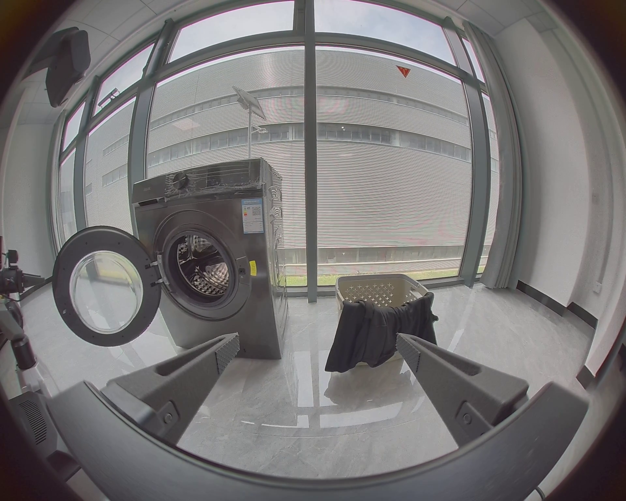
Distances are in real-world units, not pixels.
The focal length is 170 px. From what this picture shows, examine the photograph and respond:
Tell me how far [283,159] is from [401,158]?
84.8 cm

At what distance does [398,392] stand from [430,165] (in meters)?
1.481

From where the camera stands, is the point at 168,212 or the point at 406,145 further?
the point at 406,145

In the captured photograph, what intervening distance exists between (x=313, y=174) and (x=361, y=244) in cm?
61.4

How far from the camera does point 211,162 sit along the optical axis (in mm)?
1031

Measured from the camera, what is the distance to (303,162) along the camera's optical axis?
105.1cm

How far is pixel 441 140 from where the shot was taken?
1012 mm

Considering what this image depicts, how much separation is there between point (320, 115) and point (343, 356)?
4.470ft

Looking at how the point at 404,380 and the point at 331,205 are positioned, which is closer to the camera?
the point at 404,380

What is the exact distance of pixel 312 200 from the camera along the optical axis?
39.00 inches

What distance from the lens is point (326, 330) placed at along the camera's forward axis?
90.4 cm

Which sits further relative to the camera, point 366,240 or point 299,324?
point 366,240

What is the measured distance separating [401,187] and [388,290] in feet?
2.589

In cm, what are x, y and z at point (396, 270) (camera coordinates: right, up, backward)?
(69.4, -17.3, -131.8)

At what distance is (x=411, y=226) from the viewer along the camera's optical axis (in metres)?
1.214

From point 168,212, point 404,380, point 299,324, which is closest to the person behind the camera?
point 168,212

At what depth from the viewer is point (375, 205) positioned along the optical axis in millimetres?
1161

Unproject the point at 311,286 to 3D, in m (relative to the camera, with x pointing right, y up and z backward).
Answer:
(-0.010, -0.252, -1.149)

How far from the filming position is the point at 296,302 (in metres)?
1.192

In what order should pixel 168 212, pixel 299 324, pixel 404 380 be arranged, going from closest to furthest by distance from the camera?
pixel 168 212, pixel 404 380, pixel 299 324

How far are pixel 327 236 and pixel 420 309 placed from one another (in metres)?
0.796

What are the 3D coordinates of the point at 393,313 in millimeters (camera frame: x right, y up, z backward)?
(285, -226, -547)

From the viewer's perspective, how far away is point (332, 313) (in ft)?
3.451
